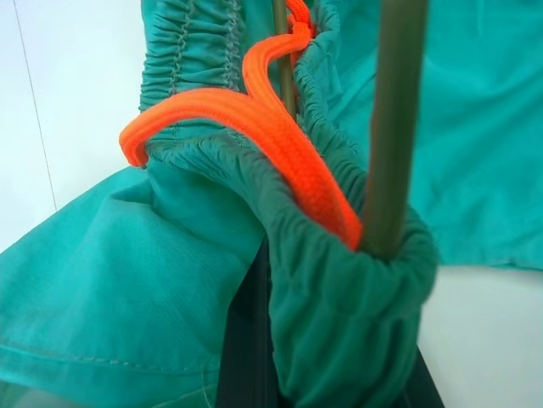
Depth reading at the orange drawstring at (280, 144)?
about 60 millimeters
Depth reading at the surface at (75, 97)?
about 226 millimeters
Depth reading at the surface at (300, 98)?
about 91 millimeters
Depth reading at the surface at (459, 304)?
about 143 millimeters
